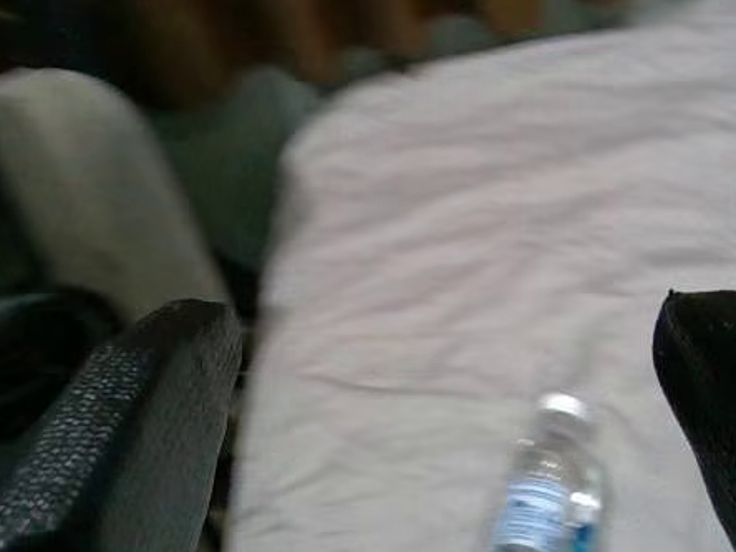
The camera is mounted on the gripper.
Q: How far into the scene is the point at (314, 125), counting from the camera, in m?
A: I'd estimate 0.968m.
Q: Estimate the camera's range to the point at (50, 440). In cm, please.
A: Roughly 6.5cm.
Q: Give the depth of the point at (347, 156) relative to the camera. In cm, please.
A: 87.7cm from the camera.
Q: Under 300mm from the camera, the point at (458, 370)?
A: no
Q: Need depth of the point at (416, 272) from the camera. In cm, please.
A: Close to 63.1cm.
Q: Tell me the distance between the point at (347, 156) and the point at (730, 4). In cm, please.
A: Around 57.4cm.
